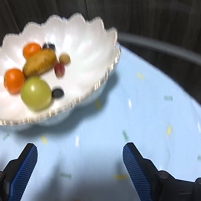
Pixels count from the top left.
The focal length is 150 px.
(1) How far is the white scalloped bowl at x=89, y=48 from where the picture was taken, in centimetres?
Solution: 28
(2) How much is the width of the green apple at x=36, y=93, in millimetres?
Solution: 46
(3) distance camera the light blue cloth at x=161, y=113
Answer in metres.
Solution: 0.20
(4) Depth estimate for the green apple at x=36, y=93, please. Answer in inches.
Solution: 8
